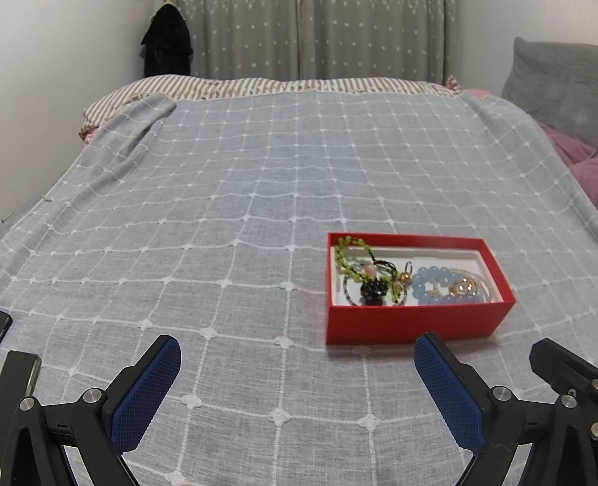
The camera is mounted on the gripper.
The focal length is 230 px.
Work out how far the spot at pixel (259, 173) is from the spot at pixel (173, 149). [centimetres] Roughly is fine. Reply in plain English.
That's roughly 35 centimeters.
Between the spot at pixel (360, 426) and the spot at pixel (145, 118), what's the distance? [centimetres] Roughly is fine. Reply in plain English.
It's about 97 centimeters.
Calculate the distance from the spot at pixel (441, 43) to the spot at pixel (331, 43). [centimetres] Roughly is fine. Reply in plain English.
It's about 89 centimeters.
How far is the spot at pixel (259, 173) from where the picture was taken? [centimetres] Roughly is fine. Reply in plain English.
It's 55 centimeters away.
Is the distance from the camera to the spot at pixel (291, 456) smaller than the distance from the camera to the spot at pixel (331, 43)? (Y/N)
Y.
